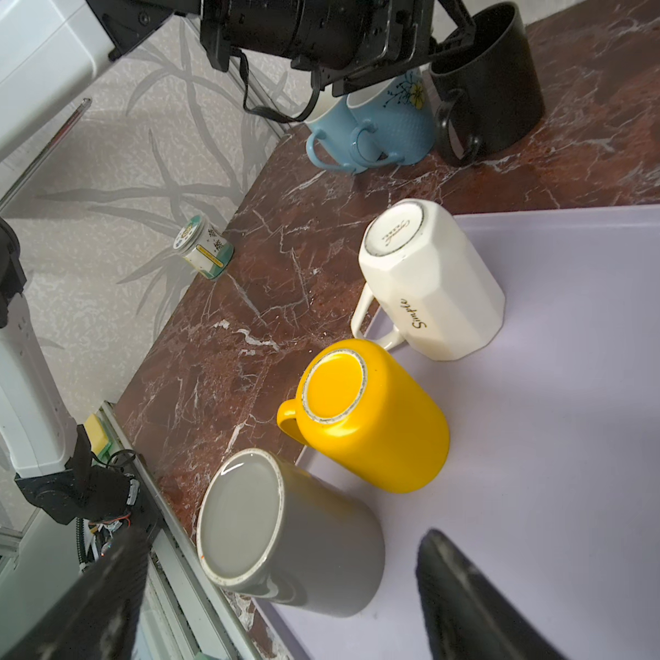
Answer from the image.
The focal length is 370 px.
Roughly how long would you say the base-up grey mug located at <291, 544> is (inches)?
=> Around 5.2 inches
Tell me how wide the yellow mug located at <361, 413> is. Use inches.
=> Around 2.8 inches
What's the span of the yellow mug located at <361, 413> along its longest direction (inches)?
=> Around 4.6 inches
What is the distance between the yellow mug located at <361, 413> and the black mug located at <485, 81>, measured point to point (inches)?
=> Around 12.6 inches
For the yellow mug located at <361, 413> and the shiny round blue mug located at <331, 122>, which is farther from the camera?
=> The shiny round blue mug
